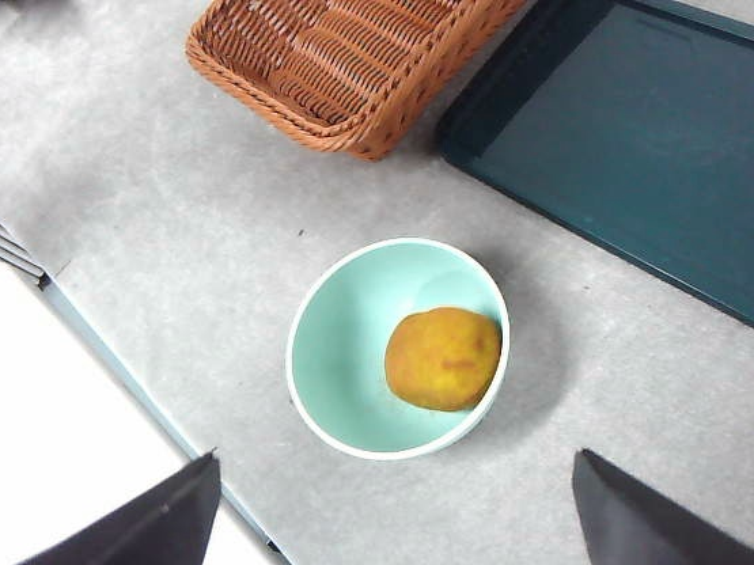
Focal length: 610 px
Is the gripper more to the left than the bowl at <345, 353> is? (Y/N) N
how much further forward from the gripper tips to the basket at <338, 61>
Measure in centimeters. 39.5 cm.
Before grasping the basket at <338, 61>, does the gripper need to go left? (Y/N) Y
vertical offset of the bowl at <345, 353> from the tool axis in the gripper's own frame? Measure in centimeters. The gripper should go 7.3 cm down.
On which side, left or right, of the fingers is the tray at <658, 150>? Right.
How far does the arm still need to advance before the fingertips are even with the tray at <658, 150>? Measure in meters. 0.266 m forward.
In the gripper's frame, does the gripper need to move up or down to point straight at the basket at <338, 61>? Go up.
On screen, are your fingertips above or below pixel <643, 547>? In the photo, the fingertips are above pixel <643, 547>.
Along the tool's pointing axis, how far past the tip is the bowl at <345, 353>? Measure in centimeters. Around 22.1 cm to go.
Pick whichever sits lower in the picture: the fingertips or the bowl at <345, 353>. The fingertips are lower in the picture.
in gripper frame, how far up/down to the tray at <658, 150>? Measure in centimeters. You'd move 3.7 cm up.
